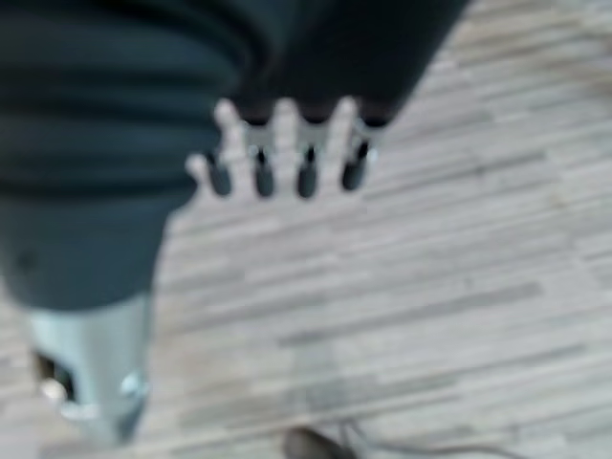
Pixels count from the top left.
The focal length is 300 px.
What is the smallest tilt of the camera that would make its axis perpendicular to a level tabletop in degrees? 25°
